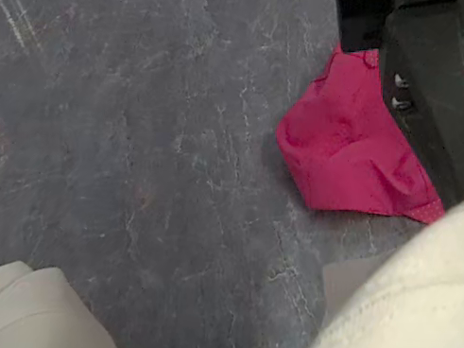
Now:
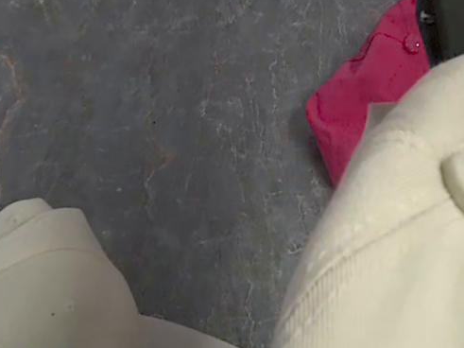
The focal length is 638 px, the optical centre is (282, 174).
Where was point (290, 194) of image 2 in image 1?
[266, 220]
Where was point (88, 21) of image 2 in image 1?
[62, 69]
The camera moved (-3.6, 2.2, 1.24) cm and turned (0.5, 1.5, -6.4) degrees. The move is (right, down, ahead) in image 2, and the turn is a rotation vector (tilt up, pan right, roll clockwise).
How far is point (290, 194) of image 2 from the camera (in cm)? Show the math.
In image 1: (266, 220)
Lens distortion: small
Corrected for the turn = (266, 220) rotated by (-0.5, -1.5, 6.4) degrees = (244, 223)
Disparity in x = 244 - 290 = -46 px
Pixels from centre = 244 - 282 = -38 px
Depth = (focal length · move right - pixels from centre · move ahead) / disparity = (638 · (-3.6) - (-38) · 1.24) / (-46) = (-2296.8 - (-47.12)) / (-46) = -2249.68 / (-46) = 48.9 cm
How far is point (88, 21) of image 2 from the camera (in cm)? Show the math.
In image 1: (62, 69)
Lens distortion: small, but non-square pixels can throw off triangulation
Estimated depth ≈ 63.2 cm
